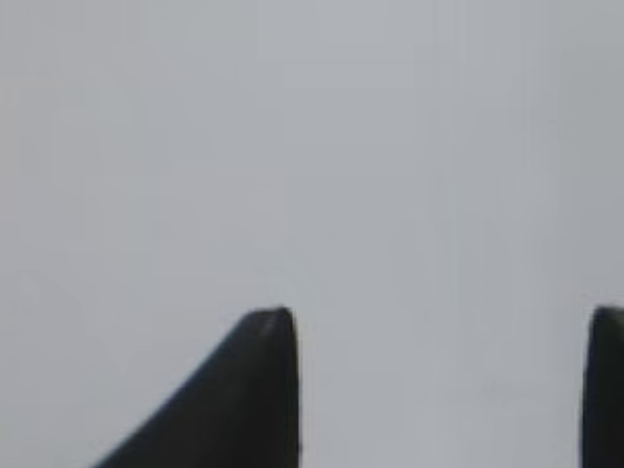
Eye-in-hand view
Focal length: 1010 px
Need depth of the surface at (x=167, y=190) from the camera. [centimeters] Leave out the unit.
46.1
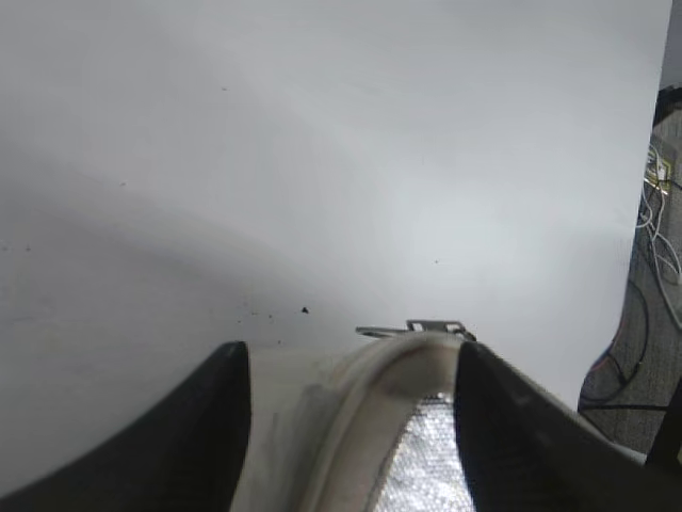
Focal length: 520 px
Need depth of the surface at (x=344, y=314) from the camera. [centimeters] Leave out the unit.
29.0
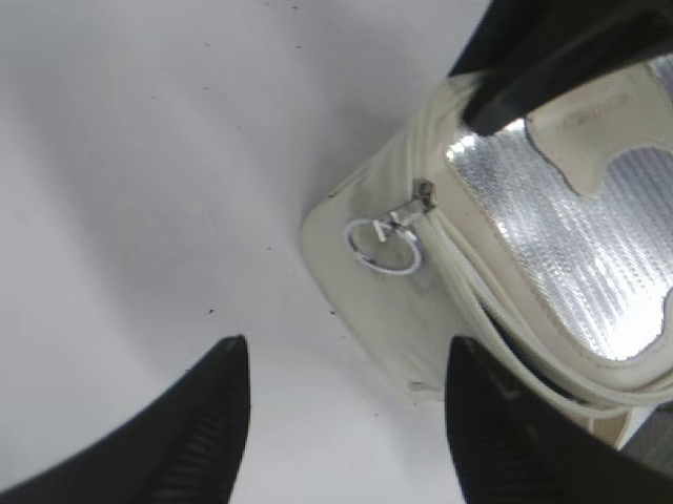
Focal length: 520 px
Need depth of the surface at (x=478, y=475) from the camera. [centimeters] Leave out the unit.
9.7
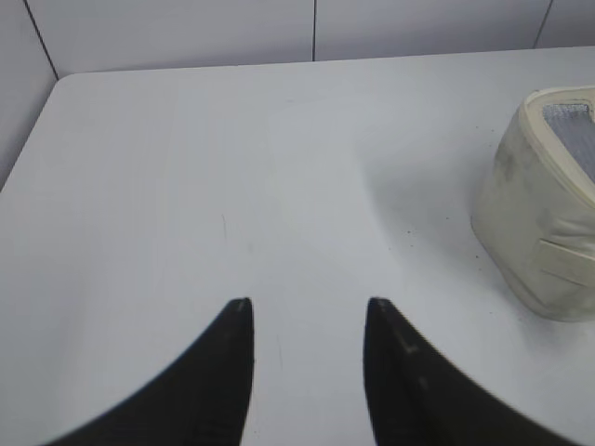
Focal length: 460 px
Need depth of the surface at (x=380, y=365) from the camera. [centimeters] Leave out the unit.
9.9
